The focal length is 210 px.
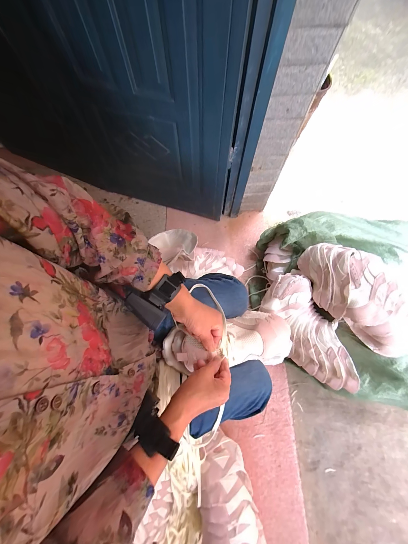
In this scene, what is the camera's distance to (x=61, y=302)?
209mm

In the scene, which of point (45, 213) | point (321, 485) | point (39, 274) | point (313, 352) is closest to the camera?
point (39, 274)

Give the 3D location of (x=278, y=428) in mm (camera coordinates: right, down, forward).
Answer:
(273, 575, 771)

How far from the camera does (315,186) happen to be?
62.15 inches

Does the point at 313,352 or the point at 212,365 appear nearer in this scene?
the point at 212,365

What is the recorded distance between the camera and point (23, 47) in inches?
21.81

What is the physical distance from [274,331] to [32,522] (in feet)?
1.267

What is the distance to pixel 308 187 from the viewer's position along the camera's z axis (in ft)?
5.216

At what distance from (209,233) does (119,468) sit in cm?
91.1

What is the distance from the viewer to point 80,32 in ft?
1.530

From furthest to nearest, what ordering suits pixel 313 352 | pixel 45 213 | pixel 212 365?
pixel 313 352, pixel 212 365, pixel 45 213

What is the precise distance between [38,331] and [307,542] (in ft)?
3.543

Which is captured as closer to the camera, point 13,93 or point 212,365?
point 212,365

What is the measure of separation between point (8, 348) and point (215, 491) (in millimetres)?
742

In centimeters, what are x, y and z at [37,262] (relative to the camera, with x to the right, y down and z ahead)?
(-15.9, -0.9, 19.9)

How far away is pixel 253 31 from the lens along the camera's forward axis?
448 mm

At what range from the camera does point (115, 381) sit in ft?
0.938

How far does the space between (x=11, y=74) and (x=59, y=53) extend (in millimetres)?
229

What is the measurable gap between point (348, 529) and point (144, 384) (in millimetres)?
975

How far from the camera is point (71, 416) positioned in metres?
0.204

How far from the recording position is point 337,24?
0.463 m

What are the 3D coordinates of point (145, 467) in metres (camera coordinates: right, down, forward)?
(-0.072, 0.238, 0.254)

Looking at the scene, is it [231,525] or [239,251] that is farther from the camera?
[239,251]
